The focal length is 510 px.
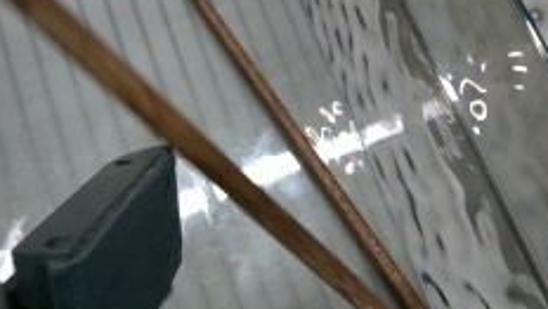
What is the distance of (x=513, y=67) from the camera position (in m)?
0.162

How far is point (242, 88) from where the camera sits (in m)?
0.212

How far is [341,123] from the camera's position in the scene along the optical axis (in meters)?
0.212

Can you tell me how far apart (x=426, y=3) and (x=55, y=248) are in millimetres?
173

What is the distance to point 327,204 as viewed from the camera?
203mm

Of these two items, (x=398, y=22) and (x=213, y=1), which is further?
(x=213, y=1)

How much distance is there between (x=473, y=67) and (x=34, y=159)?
6.47 inches

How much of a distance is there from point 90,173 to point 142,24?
2.52 inches

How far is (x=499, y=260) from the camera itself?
14.4 cm

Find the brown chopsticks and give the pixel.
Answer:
(197, 149)

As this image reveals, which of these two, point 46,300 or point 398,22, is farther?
point 398,22

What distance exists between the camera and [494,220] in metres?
0.140

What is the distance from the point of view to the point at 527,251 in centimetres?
13.0

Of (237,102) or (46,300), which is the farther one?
(237,102)

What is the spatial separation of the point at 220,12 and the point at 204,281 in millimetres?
110

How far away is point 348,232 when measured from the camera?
0.202 meters

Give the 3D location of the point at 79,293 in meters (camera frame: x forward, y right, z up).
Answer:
(0.067, -0.024, -0.017)

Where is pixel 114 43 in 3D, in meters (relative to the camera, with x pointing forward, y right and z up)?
(0.211, -0.063, 0.045)
